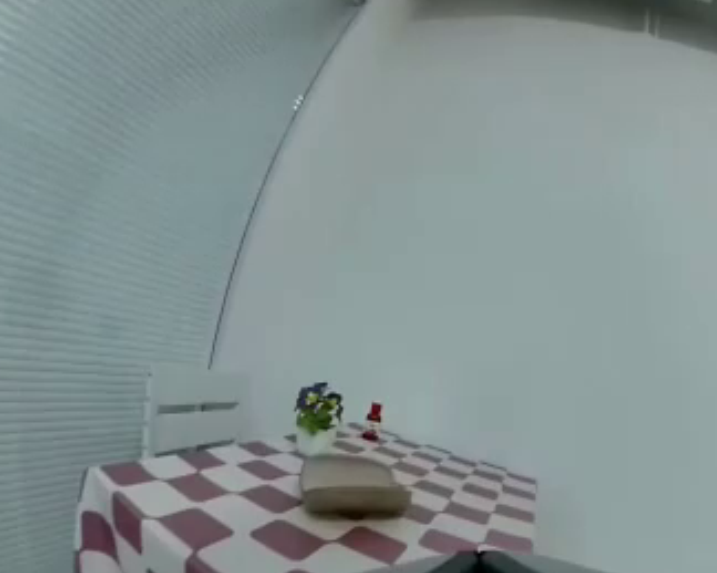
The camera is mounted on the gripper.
The real-world distance between the case at column 350, row 481 and pixel column 461, row 94 is approximately 1415 mm.
The picture puts the case at column 350, row 481 at a depth of 448 mm.
By my estimate, pixel column 308, row 321 is 1274 mm from the camera.
The distance of pixel column 698, row 487 from pixel column 399, row 352 is about 1050 mm.
Of pixel column 461, row 94 and pixel column 698, row 487, nearest the camera position is pixel column 698, row 487.
